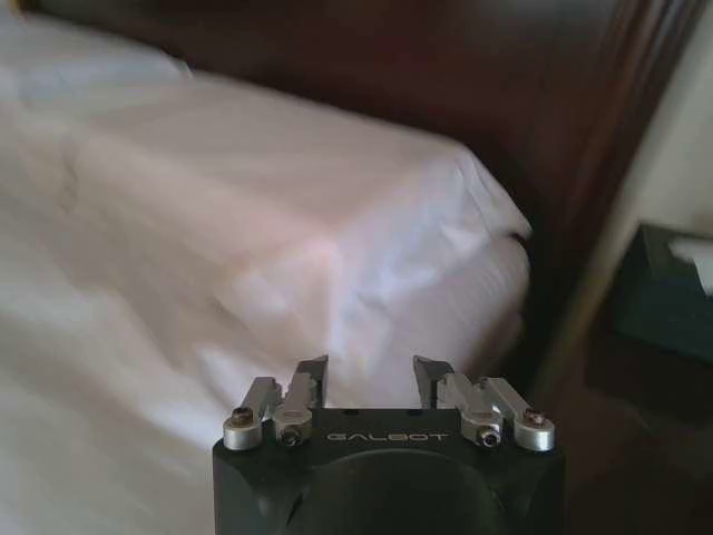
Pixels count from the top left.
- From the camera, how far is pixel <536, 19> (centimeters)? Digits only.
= 59.8
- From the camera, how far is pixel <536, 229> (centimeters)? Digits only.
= 74.3
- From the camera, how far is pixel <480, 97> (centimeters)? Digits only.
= 68.8
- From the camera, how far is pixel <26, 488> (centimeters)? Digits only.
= 33.4
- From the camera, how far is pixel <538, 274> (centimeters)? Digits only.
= 77.3
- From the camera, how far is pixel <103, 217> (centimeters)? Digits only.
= 64.6
